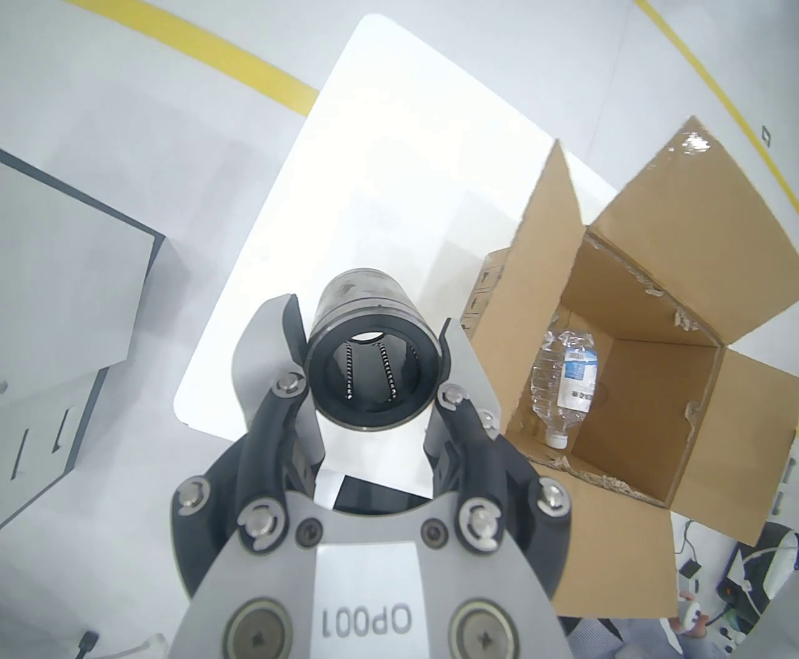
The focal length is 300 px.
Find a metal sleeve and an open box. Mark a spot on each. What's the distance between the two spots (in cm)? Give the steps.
Metal sleeve: pixel (368, 312), depth ~ 9.6 cm
Open box: pixel (630, 293), depth ~ 35.5 cm
Gap across the image ~ 31.5 cm
Depth gap = 35.5 - 9.6 = 25.9 cm
Total distance = sqrt(gap across the image**2 + depth gap**2) = sqrt(31.5**2 + 25.9**2) = 40.8 cm
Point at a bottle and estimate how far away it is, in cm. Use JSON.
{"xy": [565, 381], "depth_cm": 43.0}
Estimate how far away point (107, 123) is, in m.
0.775
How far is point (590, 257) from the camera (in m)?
0.320
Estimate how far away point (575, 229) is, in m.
0.266
